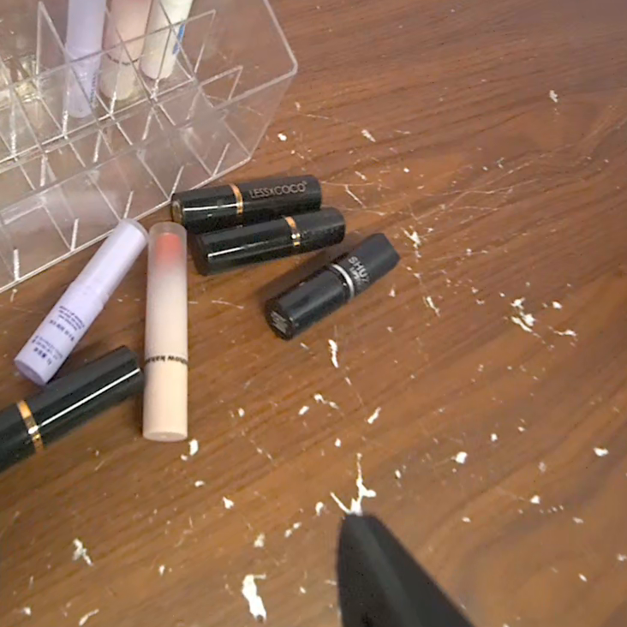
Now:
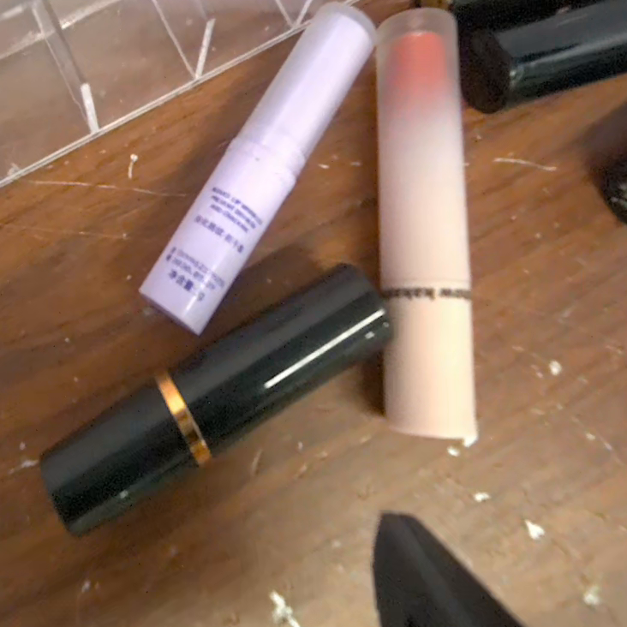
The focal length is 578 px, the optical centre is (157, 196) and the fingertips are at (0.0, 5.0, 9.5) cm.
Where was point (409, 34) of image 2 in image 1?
[162, 234]
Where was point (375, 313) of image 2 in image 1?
[136, 369]
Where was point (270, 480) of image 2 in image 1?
[77, 472]
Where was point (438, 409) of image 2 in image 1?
[167, 421]
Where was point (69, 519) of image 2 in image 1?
out of view
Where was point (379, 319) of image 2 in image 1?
[138, 372]
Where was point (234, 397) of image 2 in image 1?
[58, 411]
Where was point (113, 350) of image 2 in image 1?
out of view
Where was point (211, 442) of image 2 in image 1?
[44, 439]
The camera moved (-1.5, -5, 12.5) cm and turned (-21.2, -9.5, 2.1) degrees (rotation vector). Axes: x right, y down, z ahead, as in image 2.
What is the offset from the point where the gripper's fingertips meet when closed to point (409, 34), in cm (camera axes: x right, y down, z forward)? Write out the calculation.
In image 1: (162, 234)
Lens distortion: small
With the camera's turn undone = (162, 234) rotated by (21.2, 9.5, -2.1) degrees = (260, 11)
Parallax in x = 260 - 409 = -149 px
Pixels from centre = 260 - 157 = 103 px
Depth = (focal length * move right - pixels from centre * move ahead) / parallax = (578 * (-1.5) - 103 * 12.5) / (-149) = (-867 - 1287.5) / (-149) = -2154.5 / (-149) = 14.5 cm
Right of the camera ≈ 6.3 cm
Down from the camera ≈ -3.8 cm
Offset = (right, down, depth) - fingertips = (6.3, -3.8, 14.5) - (0.0, 5.0, 9.5) = (6.3, -8.8, 5.0) cm
Between the fingers? no
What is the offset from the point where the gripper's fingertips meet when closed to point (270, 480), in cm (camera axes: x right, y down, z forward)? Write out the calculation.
In image 1: (77, 472)
Lens distortion: small
With the camera's turn undone = (77, 472) rotated by (21.2, 9.5, -2.1) degrees = (183, 239)
Parallax in y = 239 - 480 = -241 px
Pixels from centre = 239 - 196 = 43 px
Depth = (focal length * move down - pixels from centre * move ahead) / parallax = (578 * (-5) - 43 * 12.5) / (-241) = (-2890 - 537.5) / (-241) = -3427.5 / (-241) = 14.2 cm
Right of the camera ≈ 2.8 cm
Down from the camera ≈ 6.5 cm
Offset = (right, down, depth) - fingertips = (2.8, 6.5, 14.2) - (0.0, 5.0, 9.5) = (2.8, 1.5, 4.7) cm
Between the fingers? no
